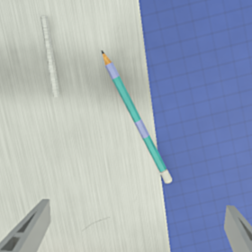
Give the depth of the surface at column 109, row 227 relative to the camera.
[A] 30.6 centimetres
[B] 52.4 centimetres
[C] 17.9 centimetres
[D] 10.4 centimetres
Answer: A
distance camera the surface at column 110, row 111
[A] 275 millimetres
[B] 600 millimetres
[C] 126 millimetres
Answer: A
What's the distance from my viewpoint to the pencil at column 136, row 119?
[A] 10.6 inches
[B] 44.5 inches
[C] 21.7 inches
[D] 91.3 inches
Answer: A
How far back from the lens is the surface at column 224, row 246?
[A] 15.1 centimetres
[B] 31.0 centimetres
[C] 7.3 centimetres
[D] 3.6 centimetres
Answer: B
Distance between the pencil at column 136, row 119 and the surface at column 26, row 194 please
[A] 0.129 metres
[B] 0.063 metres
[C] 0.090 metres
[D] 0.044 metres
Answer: A
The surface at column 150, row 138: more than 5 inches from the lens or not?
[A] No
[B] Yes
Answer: B
